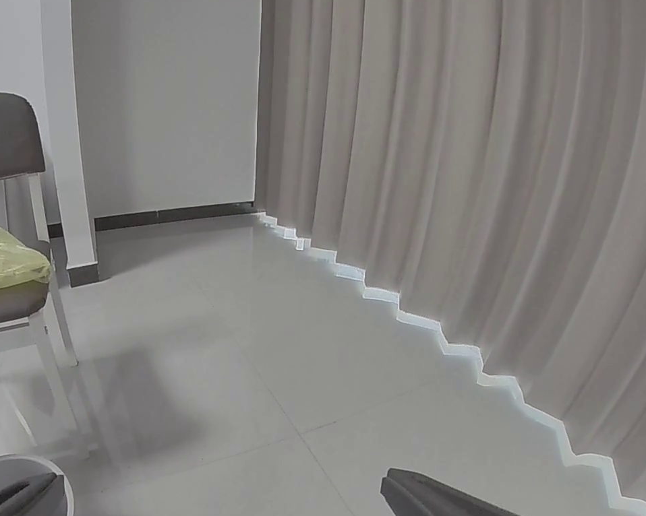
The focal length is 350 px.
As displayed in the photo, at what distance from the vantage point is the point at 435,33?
3.924 ft

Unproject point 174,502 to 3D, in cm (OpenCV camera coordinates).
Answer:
(-28.2, 50.7, 56.9)

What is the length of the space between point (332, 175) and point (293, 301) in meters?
0.684

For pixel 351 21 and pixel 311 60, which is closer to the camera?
pixel 351 21

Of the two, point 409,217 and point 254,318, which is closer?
point 254,318

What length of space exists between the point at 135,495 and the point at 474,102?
1454 mm

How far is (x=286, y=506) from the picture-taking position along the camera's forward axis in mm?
627

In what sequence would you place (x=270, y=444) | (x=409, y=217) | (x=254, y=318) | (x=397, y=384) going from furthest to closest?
(x=409, y=217) > (x=254, y=318) > (x=397, y=384) > (x=270, y=444)

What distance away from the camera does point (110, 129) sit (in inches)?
68.51

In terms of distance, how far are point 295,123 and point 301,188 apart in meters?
0.372

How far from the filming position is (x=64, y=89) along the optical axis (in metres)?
1.019

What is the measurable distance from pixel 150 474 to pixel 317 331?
0.773 meters

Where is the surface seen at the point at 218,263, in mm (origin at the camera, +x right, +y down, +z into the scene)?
(-510, 19, 1684)

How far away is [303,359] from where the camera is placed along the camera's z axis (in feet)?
3.603

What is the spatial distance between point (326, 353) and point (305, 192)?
103.0 cm

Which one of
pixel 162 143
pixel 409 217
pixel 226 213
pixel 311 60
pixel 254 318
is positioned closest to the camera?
pixel 254 318

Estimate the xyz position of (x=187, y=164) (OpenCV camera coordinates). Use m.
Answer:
(-0.827, -0.618, 2.090)

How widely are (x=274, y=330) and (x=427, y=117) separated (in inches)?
37.87

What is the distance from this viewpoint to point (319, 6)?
1590mm

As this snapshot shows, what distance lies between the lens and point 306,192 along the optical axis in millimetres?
1921

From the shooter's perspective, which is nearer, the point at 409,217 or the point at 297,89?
the point at 409,217

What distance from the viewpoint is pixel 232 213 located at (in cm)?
242.1

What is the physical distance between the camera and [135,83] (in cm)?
174.2
